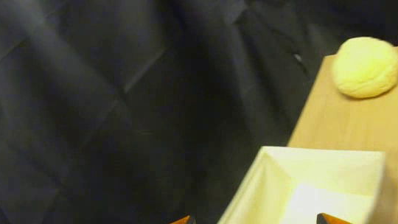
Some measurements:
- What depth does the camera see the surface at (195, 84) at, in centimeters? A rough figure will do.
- 83 centimeters
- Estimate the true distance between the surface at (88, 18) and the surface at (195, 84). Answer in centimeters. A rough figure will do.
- 45 centimeters
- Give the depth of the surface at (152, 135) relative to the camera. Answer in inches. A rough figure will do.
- 30 inches
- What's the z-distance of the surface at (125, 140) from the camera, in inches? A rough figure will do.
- 28 inches
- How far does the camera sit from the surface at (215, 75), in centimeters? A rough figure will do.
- 92 centimeters
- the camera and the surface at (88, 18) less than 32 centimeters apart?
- no
